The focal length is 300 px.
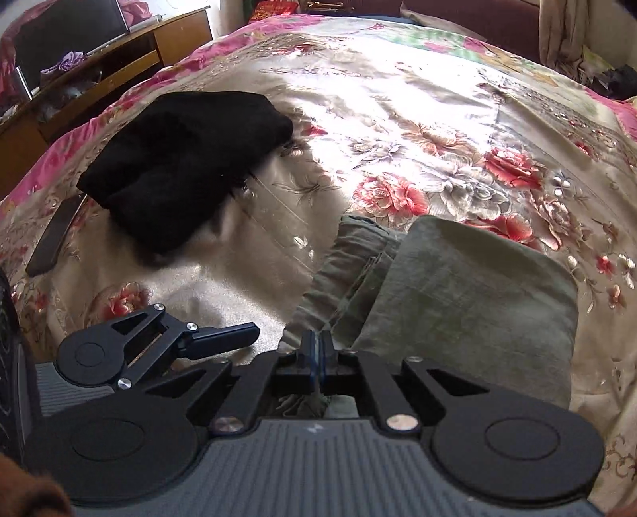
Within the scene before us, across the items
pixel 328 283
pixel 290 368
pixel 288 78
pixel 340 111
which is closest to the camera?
pixel 290 368

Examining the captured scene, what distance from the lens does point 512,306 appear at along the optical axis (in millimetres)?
143

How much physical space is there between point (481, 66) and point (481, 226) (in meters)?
0.583

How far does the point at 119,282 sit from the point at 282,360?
0.718 ft

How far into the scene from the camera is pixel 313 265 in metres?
0.239

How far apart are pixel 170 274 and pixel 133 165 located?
153mm

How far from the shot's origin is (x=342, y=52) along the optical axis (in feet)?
1.725

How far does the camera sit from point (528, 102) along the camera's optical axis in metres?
0.410

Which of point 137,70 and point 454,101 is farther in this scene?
point 137,70

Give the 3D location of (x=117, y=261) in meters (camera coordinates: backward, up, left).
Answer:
(-0.254, 0.008, 0.199)

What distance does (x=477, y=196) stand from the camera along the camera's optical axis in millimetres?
271

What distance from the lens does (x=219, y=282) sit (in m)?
0.241

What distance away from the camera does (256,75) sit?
1.440ft

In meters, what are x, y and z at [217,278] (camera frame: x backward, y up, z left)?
(-0.244, -0.008, 0.082)

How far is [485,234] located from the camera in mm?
162

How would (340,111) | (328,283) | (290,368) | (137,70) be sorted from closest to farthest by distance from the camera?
(290,368) → (328,283) → (340,111) → (137,70)

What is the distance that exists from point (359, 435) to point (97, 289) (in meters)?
0.279

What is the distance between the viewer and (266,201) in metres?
0.278

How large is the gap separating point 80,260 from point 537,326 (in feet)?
1.373

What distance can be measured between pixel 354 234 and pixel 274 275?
75 millimetres

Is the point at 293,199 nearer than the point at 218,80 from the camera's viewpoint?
Yes

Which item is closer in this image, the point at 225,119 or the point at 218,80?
the point at 225,119

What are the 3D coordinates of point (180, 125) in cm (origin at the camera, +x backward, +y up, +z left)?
(-29.4, 16.8, 15.7)
